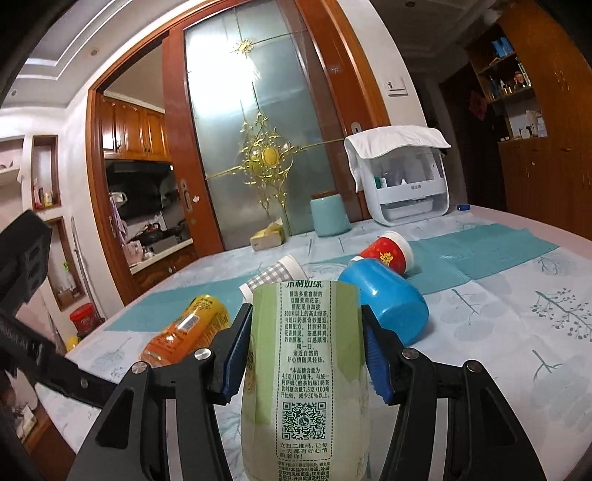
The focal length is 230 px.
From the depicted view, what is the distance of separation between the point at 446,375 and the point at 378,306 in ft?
0.403

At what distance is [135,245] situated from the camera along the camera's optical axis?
136.2cm

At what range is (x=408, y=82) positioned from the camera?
68.3 centimetres

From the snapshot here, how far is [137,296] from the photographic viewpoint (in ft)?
3.822

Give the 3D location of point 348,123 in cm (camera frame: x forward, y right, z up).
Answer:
(78.5, 16.7, 52.3)

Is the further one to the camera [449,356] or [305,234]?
[305,234]

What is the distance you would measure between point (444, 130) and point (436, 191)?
3049mm

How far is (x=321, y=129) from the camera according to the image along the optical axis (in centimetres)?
82.5

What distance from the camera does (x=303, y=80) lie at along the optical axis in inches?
29.77

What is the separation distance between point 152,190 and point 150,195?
8.2 centimetres

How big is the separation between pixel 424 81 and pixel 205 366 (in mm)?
3979

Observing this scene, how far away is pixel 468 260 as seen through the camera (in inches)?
12.35

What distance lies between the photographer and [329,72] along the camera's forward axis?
716 mm

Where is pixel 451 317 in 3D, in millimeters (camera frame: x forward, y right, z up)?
(208, 161, -70)

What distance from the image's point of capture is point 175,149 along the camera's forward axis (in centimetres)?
86.4

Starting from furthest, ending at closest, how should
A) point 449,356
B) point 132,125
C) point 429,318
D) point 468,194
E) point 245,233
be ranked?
point 468,194 → point 132,125 → point 245,233 → point 429,318 → point 449,356

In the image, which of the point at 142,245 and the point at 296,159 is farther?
the point at 142,245
